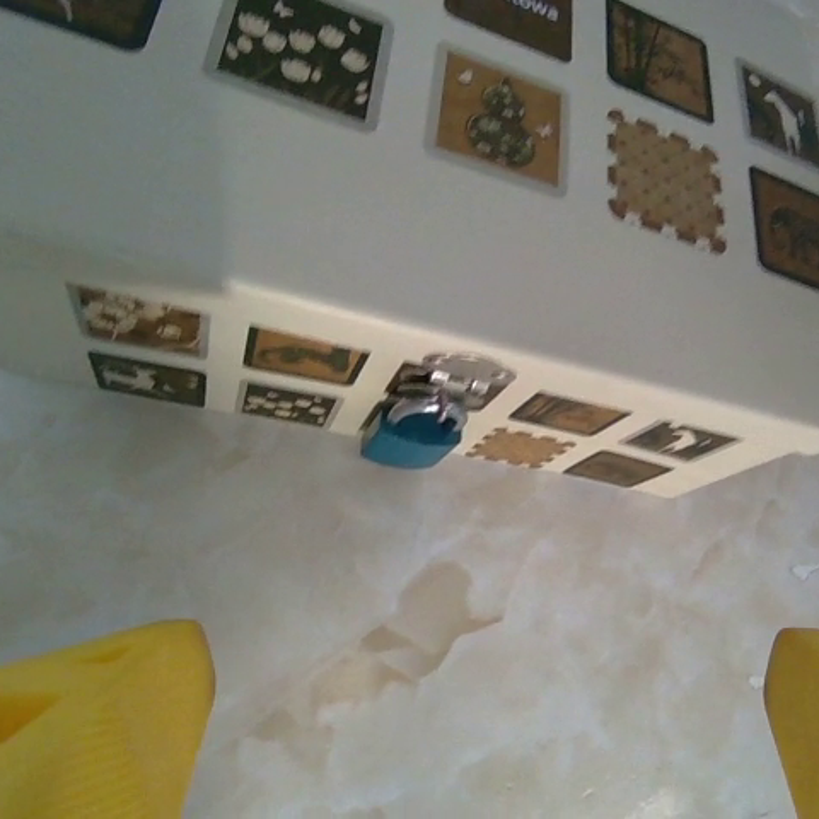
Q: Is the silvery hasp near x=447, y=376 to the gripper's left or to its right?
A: left
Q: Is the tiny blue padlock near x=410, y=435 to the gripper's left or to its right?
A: left
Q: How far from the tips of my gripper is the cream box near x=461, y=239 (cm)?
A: roughly 9.8 cm
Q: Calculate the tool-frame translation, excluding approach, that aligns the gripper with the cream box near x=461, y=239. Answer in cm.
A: left: 0.7 cm / up: 4.0 cm
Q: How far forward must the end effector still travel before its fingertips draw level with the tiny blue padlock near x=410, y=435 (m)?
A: roughly 0.099 m
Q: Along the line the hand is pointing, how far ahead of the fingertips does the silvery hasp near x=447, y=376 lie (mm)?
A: roughly 83 mm
